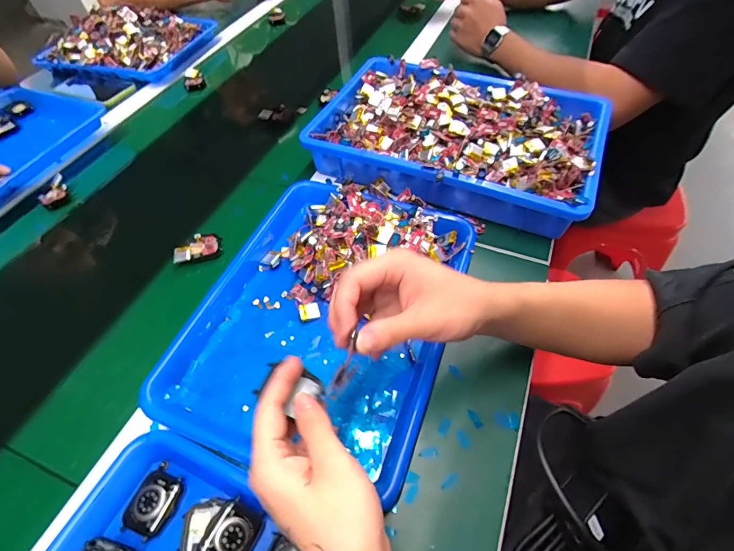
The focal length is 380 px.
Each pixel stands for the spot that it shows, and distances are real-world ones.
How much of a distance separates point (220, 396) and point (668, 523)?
391mm

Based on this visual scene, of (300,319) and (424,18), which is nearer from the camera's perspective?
(300,319)

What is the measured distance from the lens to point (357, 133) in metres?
0.538

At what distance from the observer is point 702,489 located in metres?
0.269

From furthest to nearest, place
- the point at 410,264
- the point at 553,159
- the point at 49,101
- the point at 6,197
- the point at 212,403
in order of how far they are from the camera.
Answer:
the point at 49,101 → the point at 6,197 → the point at 553,159 → the point at 212,403 → the point at 410,264

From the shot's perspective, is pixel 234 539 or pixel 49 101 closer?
pixel 234 539

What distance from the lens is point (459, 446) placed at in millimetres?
338

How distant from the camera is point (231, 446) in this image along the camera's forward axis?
1.043 ft

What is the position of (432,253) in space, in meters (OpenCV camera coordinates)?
(0.075, -0.025, 0.436)

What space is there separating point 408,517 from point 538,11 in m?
1.028

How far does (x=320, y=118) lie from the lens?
56.4 cm

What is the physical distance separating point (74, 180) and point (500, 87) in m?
0.650

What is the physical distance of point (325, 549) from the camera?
20.2 centimetres

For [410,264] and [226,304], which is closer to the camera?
[410,264]

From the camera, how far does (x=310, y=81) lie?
1.458 meters

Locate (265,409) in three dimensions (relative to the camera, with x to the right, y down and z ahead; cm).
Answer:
(-6.7, 8.8, 25.0)

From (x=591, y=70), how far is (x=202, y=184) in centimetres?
144.2

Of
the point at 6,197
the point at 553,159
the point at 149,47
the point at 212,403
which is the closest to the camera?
the point at 212,403

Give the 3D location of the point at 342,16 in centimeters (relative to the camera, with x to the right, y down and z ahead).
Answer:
(-8.0, -83.7, 124.7)

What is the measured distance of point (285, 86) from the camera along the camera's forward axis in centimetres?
145.6

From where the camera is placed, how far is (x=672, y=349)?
0.318m

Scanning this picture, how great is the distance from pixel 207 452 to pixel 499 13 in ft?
2.752

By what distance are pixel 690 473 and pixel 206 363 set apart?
0.420 meters
